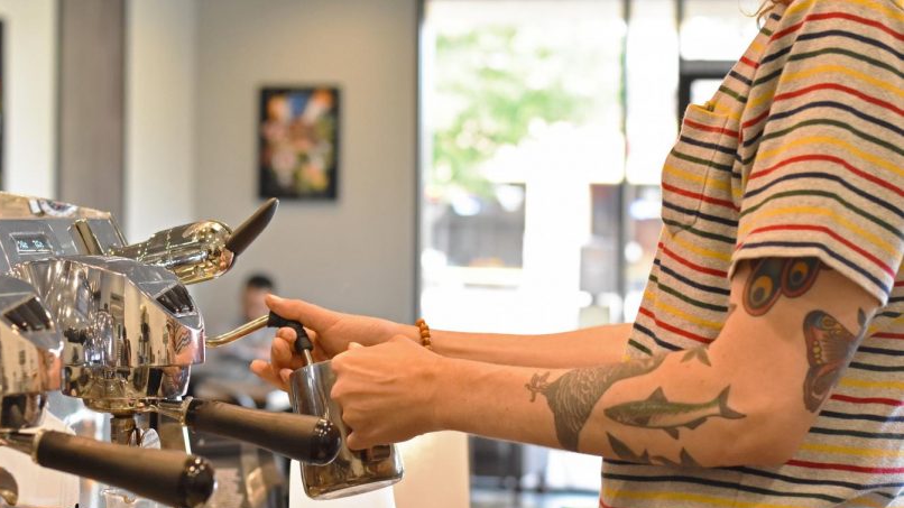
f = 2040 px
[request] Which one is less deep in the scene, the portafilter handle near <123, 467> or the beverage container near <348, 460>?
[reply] portafilter handle
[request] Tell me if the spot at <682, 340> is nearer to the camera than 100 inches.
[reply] Yes.
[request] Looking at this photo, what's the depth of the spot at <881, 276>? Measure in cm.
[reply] 144.3
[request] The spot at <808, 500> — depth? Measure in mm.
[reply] 1507
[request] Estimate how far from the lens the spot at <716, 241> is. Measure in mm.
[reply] 1549
